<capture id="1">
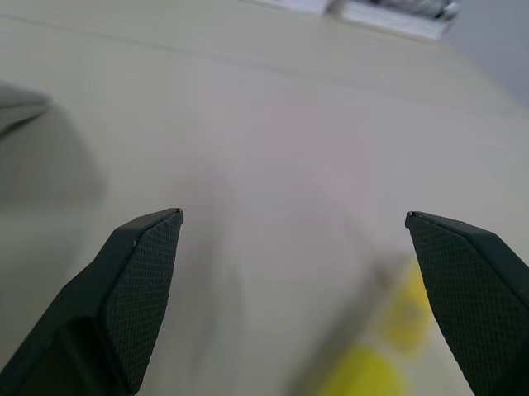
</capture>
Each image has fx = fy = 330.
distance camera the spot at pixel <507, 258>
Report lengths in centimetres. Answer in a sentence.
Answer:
The camera is separated from the spot at pixel <507, 258> by 6.7 centimeters.
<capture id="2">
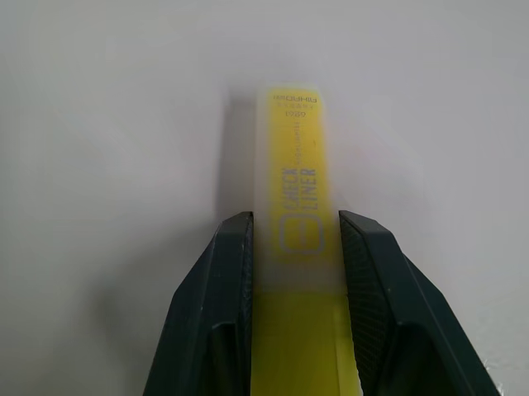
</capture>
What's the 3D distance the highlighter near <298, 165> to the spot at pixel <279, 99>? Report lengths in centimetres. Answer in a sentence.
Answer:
The straight-line distance between the highlighter near <298, 165> and the spot at pixel <279, 99> is 2.6 centimeters.
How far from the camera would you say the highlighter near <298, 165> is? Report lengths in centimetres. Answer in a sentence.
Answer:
The distance from the camera to the highlighter near <298, 165> is 9.6 centimeters.
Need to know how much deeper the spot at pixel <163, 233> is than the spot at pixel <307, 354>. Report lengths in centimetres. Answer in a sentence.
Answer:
The additional distance from the camera to the spot at pixel <163, 233>, beyond the spot at pixel <307, 354>, is 2.4 centimeters.
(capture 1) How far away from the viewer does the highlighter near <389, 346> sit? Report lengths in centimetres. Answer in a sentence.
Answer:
The camera's distance to the highlighter near <389, 346> comes out to 12.8 centimeters.
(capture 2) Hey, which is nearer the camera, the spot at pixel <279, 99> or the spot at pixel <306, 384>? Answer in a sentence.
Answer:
Of the spot at pixel <279, 99> and the spot at pixel <306, 384>, nearest the camera position is the spot at pixel <306, 384>.
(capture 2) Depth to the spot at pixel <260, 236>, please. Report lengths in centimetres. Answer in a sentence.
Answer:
Seen from the camera, the spot at pixel <260, 236> lies at a depth of 8.7 centimeters.
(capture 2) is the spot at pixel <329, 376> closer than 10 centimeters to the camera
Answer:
Yep.
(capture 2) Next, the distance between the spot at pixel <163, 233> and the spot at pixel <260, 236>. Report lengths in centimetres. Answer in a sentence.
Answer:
The vector from the spot at pixel <163, 233> to the spot at pixel <260, 236> has a length of 3.2 centimeters.
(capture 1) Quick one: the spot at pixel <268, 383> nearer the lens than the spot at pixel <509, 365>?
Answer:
Nope.
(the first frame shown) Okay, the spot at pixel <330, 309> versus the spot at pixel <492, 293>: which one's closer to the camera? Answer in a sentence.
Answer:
Depth-wise, of the spot at pixel <330, 309> and the spot at pixel <492, 293>, the nearer is the spot at pixel <492, 293>.
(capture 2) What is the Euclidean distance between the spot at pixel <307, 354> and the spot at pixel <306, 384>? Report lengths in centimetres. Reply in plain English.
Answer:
Straight-line distance, the spot at pixel <307, 354> to the spot at pixel <306, 384>: 0.7 centimeters.
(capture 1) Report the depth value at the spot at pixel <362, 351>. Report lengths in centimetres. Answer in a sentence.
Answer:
The spot at pixel <362, 351> appears at a camera distance of 12.7 centimeters.
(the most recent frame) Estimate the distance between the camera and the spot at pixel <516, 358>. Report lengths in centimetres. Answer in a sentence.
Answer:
The camera depth at the spot at pixel <516, 358> is 9.9 centimeters.
